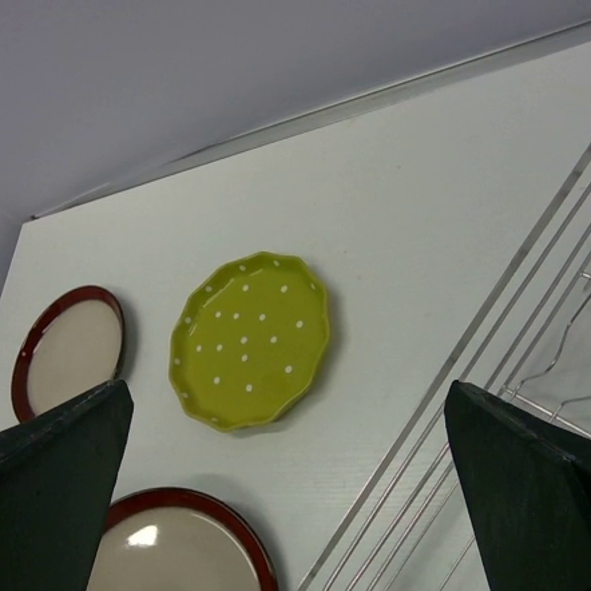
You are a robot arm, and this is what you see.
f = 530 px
To be horizontally centred in the photo, the rack at x=590, y=334 would need to move left.
Moving the green plate at x=252, y=333 over to the rack at x=590, y=334 requires a horizontal shift in the frame to the right.
